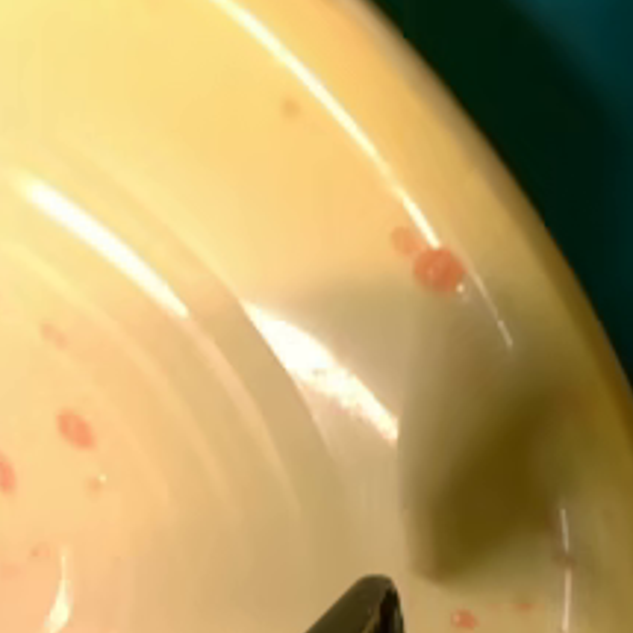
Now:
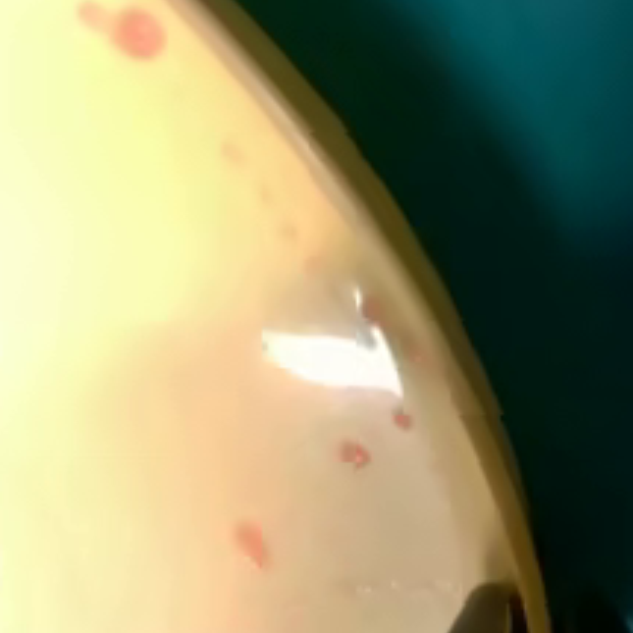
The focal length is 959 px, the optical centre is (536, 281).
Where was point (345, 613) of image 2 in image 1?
[247, 497]
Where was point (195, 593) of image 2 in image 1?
[94, 436]
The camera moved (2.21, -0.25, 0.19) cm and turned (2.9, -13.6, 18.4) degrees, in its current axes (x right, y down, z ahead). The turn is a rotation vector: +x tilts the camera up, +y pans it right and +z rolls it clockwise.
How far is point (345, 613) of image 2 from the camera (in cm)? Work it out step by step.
Match in image 1: (247, 497)
Lens distortion: small
Without the rotation = (247, 497) rotated by (-2.9, 13.6, -18.4) degrees = (565, 583)
Parallax in x = 565 − 345 = 220 px
Pixels from centre = 565 − 536 = 29 px
Depth = (focal length × move right − pixels from centre × move ahead) ÷ parallax = (959 × 2.21 − 29 × 0.19) ÷ 220 = (2119.39 − 5.51) ÷ 220 = 2113.88 ÷ 220 = 9.6 cm
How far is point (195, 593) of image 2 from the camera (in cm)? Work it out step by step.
Match in image 1: (94, 436)
Lens distortion: small
Without the rotation = (94, 436) rotated by (-2.9, 13.6, -18.4) degrees = (413, 563)
Parallax in x = 413 − 195 = 218 px
Pixels from centre = 413 − 536 = -123 px
Depth = (focal length × move right − pixels from centre × move ahead) ÷ parallax = (959 × 2.21 − (-123) × 0.19) ÷ 218 = (2119.39 − (-23.37)) ÷ 218 = 2142.76 ÷ 218 = 9.8 cm
